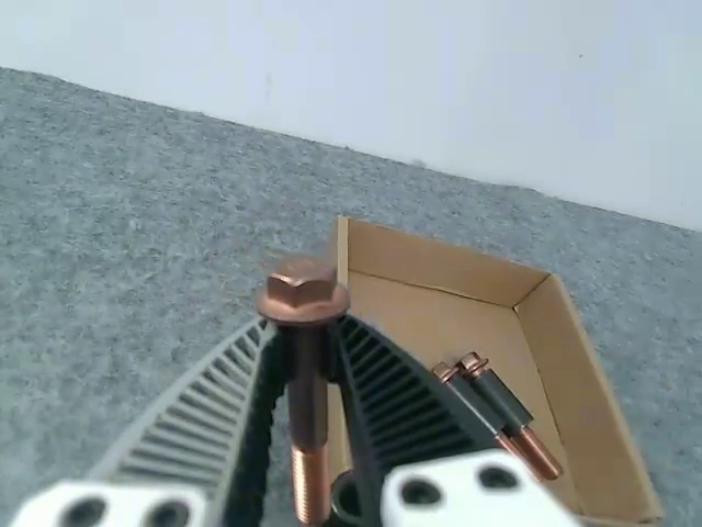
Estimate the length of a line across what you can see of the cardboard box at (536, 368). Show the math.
Real span: about 17.5 cm
Opposite edges: (378, 226), (644, 465)
Span in the image = sqrt((644 - 378)^2 + (465 - 226)^2) = 358 px
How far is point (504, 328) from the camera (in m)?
0.305
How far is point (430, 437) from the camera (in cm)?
8.3
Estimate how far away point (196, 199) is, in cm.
28.9
